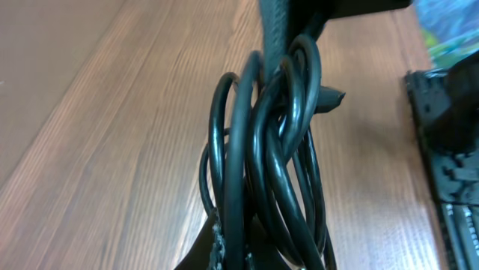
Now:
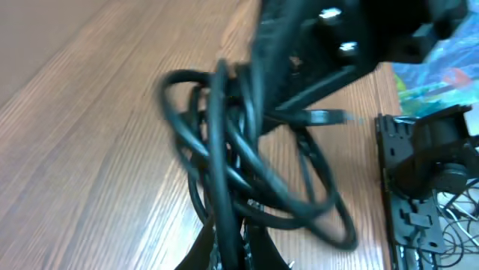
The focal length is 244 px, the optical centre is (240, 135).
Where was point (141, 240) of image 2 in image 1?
[183, 224]
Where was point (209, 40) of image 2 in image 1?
[220, 27]
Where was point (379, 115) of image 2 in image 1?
[408, 72]
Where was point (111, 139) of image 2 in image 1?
[142, 136]
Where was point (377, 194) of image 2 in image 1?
[415, 155]
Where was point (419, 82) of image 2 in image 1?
[453, 32]
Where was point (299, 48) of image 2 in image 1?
moved
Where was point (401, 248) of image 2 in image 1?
[448, 206]
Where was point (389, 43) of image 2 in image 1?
moved
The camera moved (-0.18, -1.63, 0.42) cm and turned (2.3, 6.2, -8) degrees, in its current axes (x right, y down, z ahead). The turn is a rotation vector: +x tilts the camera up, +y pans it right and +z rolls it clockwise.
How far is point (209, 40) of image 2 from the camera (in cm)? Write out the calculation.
In image 1: (220, 27)
Lens distortion: small
With the camera's turn undone = (220, 27) rotated by (-2.3, -6.2, 8) degrees = (208, 34)
Shift in y = 34 − 40 = -6 px, too small to triangulate
Depth by eye ≈ 62.1 cm
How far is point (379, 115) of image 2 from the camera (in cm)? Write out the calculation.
In image 1: (408, 72)
Lens distortion: small
With the camera's turn undone = (408, 72) rotated by (-2.3, -6.2, 8) degrees = (376, 106)
Shift in y = 106 − 115 = -9 px, too small to triangulate
Depth by eye ≈ 47.8 cm
